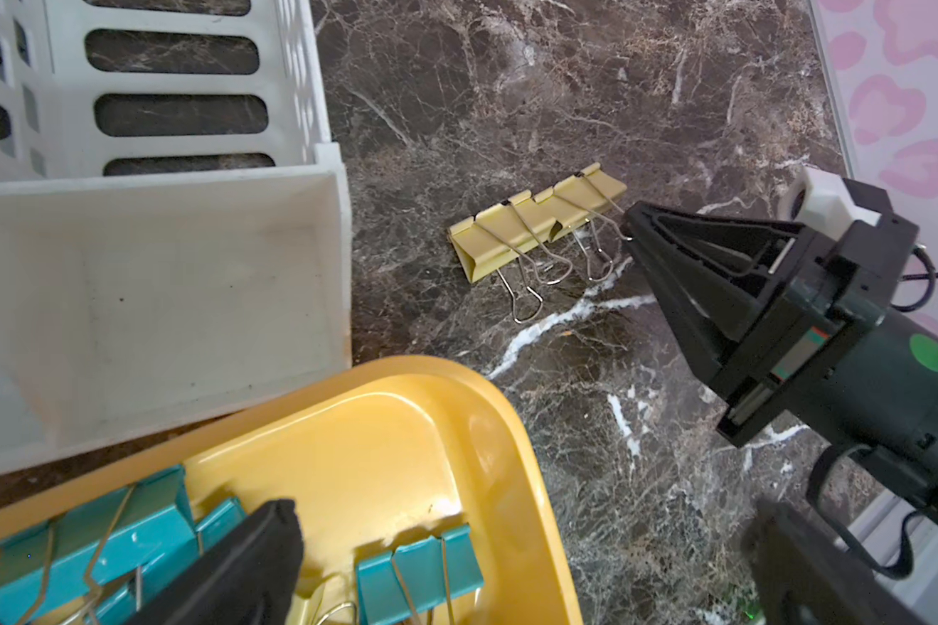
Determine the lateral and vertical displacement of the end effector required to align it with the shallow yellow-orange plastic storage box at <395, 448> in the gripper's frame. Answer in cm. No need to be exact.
6cm left, 8cm down
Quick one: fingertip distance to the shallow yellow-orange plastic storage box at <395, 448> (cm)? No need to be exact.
14cm
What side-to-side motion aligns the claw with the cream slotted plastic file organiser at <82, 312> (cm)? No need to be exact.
15cm left
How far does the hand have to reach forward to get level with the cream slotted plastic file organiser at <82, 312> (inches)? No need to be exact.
3in
